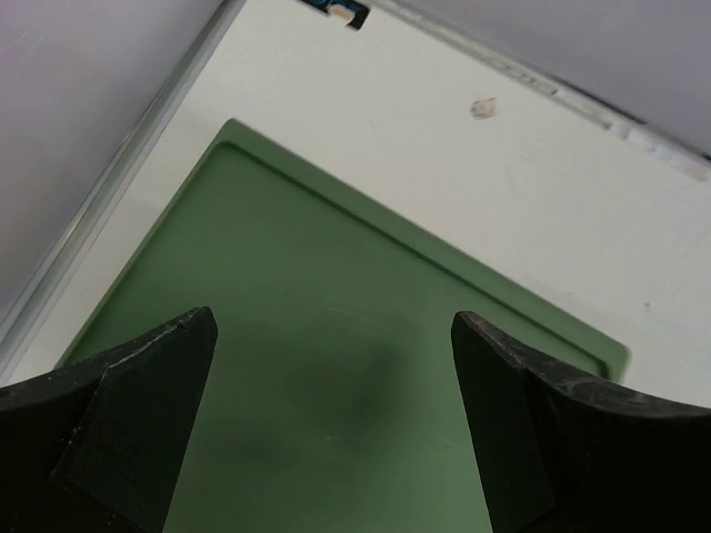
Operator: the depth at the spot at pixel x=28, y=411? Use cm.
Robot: The spot at pixel x=28, y=411 sits about 6.6 cm away.
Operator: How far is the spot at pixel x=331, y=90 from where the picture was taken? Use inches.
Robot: It's roughly 17.1 in from the lens.
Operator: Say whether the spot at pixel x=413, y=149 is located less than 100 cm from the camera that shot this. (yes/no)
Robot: Yes
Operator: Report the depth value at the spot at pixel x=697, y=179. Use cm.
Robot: Close to 49.5 cm.
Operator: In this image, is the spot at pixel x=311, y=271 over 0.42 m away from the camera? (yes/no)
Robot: No
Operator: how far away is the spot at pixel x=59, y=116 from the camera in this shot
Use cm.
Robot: About 33.1 cm.
